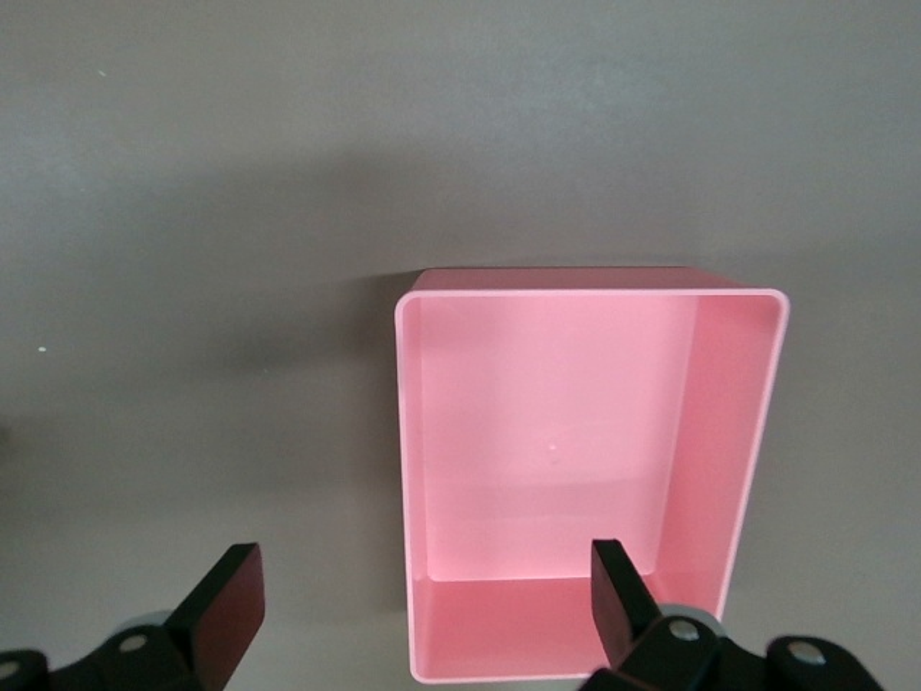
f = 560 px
### Do you know how far the fingertips are from the pink bin at <577, 431>? Round it.
33cm

